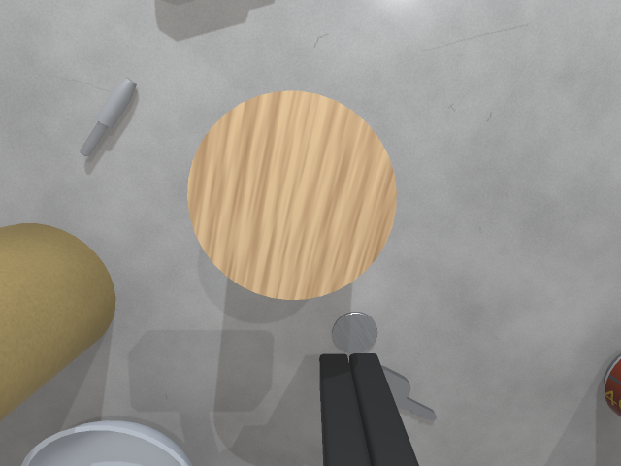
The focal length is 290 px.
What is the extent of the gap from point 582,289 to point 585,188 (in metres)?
0.055

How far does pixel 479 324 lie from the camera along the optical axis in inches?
6.23

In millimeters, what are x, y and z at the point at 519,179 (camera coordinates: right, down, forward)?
(102, -26, 141)

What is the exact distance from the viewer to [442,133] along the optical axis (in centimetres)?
13.5

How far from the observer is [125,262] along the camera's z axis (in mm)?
147

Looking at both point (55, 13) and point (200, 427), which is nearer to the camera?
point (55, 13)

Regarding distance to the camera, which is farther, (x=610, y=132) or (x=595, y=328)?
(x=595, y=328)

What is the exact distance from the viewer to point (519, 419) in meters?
0.173

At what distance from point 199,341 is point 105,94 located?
0.129 meters

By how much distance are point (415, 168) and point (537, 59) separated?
7.0cm

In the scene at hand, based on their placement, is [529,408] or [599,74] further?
[529,408]

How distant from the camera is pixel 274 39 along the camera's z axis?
0.126 meters

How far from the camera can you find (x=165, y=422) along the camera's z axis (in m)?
0.170

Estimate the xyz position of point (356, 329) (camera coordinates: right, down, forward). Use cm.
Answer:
(2.5, 5.2, 15.6)

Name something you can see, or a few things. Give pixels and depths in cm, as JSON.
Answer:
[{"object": "cylinder", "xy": [292, 195], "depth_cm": 8.1}, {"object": "coin", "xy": [354, 332], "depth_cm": 15.6}]

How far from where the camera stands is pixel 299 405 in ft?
0.552

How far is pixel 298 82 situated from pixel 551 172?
129 mm

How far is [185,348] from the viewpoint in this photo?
0.521 ft
